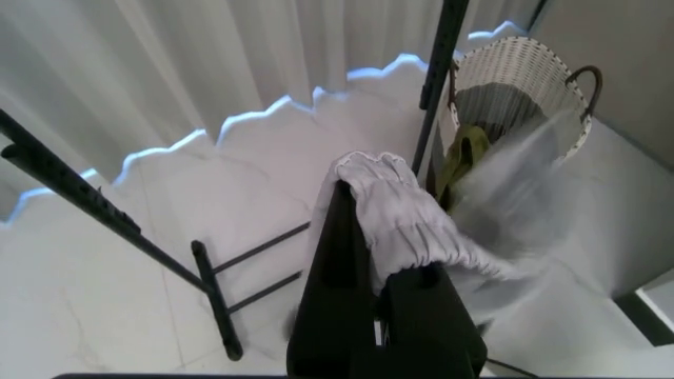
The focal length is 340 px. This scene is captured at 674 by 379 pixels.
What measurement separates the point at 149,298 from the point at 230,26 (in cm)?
91.0

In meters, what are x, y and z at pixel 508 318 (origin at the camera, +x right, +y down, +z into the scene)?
(0.505, 0.377, 0.998)

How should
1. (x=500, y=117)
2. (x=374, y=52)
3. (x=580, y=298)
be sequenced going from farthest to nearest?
(x=374, y=52) > (x=500, y=117) > (x=580, y=298)

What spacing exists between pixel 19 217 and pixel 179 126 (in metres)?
0.662

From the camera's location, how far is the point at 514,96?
1.087 m

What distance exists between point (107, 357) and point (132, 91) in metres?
0.837

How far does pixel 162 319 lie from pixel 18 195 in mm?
788

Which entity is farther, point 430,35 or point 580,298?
point 430,35

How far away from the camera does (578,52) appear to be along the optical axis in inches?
53.43

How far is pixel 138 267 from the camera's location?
1.124 meters

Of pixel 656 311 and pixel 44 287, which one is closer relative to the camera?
pixel 656 311

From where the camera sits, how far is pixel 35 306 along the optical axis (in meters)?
1.065

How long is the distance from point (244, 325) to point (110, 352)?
0.400m

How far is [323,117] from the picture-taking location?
57.14 inches

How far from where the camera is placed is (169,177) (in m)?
1.313

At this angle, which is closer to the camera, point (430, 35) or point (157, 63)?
point (157, 63)

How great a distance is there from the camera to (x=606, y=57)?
1.286 meters

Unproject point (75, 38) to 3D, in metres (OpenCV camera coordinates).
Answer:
(-0.737, -0.429, 0.945)

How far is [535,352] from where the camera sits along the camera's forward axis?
3.132 ft

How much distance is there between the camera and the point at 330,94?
1.514 meters

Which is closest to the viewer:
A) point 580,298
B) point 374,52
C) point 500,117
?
point 580,298

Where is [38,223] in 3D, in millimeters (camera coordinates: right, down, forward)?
(-1089, 122, 1224)

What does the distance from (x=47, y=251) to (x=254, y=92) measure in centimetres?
92.5
